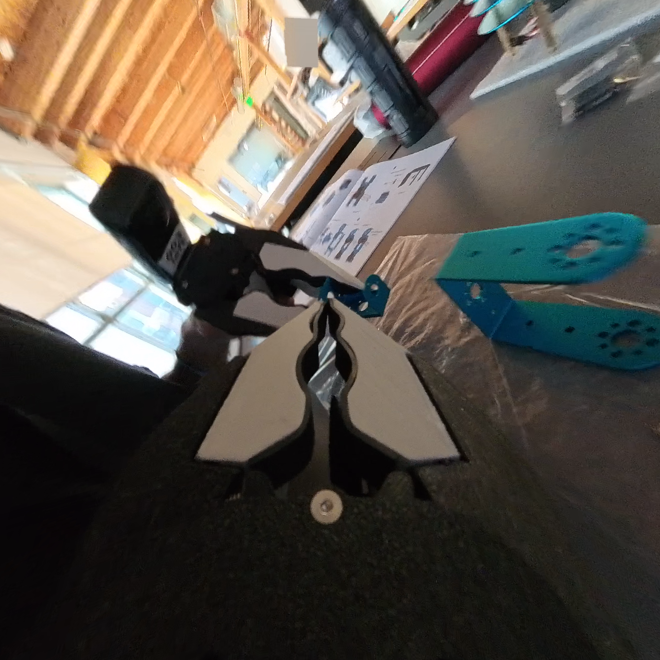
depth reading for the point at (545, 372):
124mm
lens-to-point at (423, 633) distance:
38mm
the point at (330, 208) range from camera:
510mm
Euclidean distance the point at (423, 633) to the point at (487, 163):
299mm
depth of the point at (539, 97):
233mm
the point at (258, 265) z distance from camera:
242mm
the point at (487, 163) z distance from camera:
238mm
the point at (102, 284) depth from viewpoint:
2842mm
